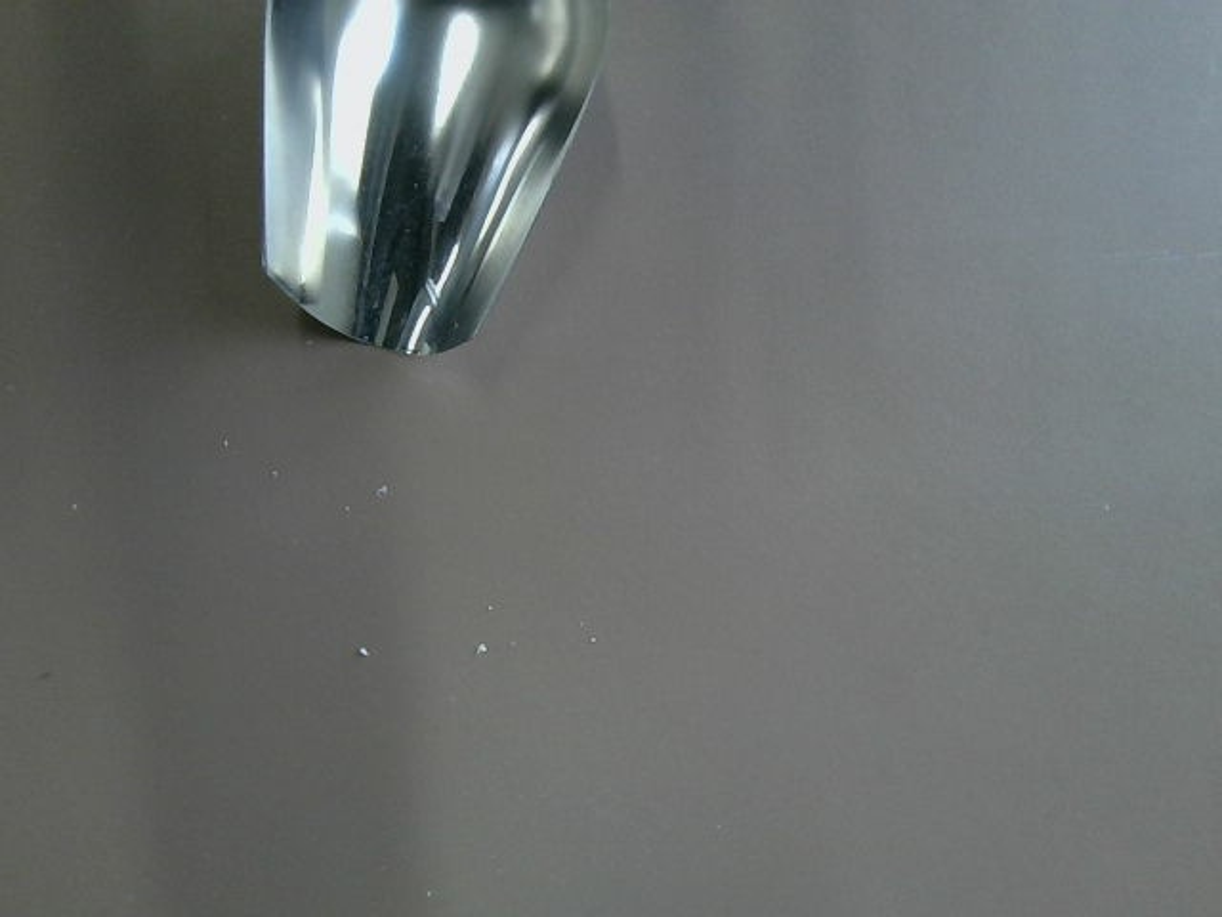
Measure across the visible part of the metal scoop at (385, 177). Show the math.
True size ≈ 8.8 cm
Opposite edges: (262, 177), (554, 177)
Size in pixels = 554 - 262 = 292 px
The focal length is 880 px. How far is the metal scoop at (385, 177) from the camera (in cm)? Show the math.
Distance from the camera = focal length * true size / size in pixels = 880 * 8.8 / 292 = 26.5 cm
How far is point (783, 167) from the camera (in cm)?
29.4
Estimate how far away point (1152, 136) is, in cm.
29.9
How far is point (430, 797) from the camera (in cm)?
30.2
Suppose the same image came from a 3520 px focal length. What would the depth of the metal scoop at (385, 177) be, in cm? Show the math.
Distance from the camera = focal length * true size / size in pixels = 3520 * 8.8 / 292 = 106.1 cm
